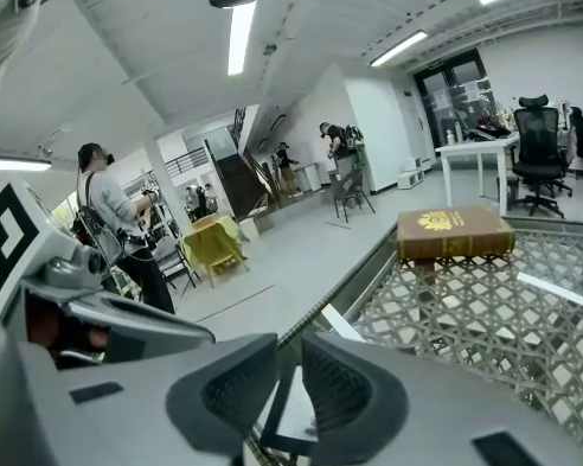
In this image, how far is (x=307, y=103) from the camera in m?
3.880

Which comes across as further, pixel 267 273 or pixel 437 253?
pixel 267 273

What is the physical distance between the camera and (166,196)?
3.032m

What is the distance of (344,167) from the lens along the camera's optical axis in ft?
9.509

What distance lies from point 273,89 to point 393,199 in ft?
10.595

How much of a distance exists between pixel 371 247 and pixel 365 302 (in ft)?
5.160

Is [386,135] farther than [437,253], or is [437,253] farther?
[386,135]

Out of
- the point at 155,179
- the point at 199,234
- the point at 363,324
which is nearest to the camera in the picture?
the point at 363,324

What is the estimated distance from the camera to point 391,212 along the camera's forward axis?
7.564ft

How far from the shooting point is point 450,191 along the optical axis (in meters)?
1.291

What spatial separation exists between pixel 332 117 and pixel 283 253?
3.110 metres

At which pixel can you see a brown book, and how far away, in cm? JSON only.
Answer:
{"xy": [454, 233], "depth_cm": 25.4}

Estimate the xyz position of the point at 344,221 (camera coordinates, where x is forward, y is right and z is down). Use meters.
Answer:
(2.633, 0.786, -0.182)

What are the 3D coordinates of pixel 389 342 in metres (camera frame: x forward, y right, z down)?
(0.189, 0.125, 0.137)

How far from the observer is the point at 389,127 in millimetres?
3276

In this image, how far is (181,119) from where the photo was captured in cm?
286.1

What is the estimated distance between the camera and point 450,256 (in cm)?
26.1

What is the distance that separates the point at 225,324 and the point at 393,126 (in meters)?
4.581
